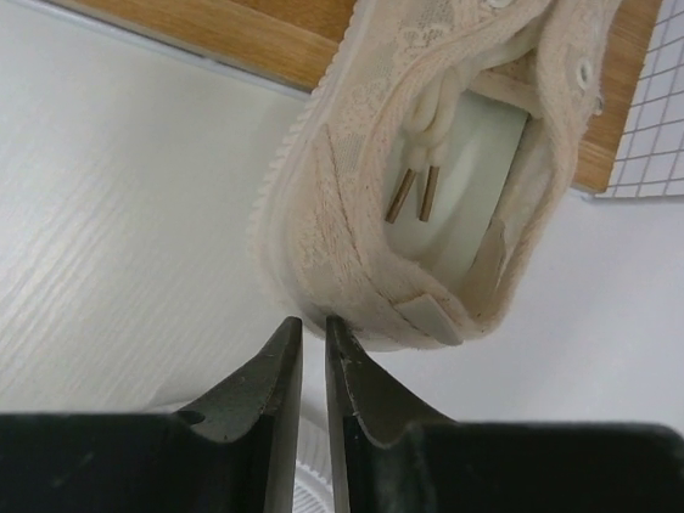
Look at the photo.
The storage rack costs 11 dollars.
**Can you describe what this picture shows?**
A dark two-fingered gripper is at the heel of a beige lace-patterned shoe, with a pale surface, a wooden strip and a white wire grid around it.

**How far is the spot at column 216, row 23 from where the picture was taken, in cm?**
17.5 centimetres

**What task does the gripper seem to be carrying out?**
Picking up or placing a shoe.

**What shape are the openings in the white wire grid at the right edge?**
The openings in the grid are square.

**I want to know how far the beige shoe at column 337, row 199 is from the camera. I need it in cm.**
12.7 centimetres

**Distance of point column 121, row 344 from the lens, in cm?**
18.9 centimetres

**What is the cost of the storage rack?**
The storage rack costs 11 dollars.

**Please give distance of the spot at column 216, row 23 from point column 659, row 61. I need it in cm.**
19.5 centimetres

